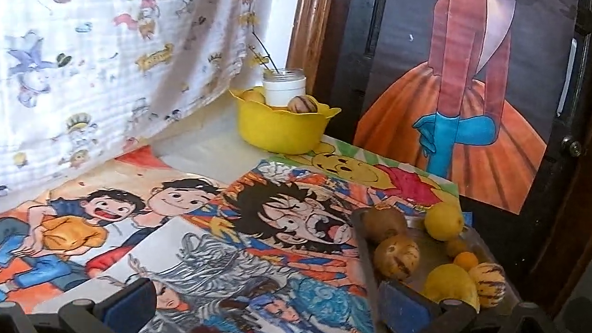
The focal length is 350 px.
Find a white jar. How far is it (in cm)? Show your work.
Location: (284, 87)
Edges: (263, 86), (304, 89)
Apparent size = √((304 − 263)² + (89 − 86)²) = 41 px
Actual size ≈ 7.7 cm
Depth = focal length × actual size / apparent size = 350 × 7.7 / 41 = 65.7 cm
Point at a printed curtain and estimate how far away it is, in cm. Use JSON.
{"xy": [54, 27], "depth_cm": 25.6}
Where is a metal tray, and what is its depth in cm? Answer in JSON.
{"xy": [365, 247], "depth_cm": 38.7}
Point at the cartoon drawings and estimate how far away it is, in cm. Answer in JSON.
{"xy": [180, 238], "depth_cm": 34.8}
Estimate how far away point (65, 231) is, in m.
0.318
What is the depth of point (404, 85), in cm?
88.5
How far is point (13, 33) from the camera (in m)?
0.220
